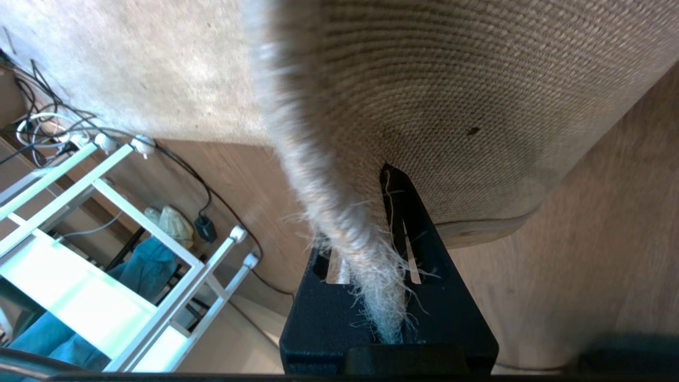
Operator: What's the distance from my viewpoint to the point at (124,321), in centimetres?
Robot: About 95.1 centimetres from the camera.
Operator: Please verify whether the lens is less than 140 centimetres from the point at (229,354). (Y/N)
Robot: N
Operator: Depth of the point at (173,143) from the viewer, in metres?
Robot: Its depth is about 0.827 metres.
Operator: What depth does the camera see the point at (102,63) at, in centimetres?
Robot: I'd say 69.1 centimetres.
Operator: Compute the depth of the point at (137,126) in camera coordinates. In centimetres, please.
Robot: I'd estimate 82.7 centimetres.
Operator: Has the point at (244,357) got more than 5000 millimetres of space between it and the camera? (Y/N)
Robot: N
